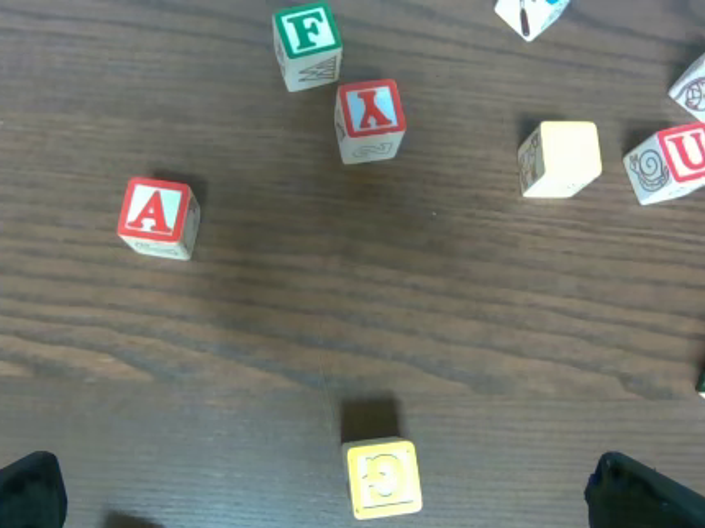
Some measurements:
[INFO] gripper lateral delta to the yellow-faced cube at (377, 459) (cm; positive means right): 2.5
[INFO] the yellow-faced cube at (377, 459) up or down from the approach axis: down
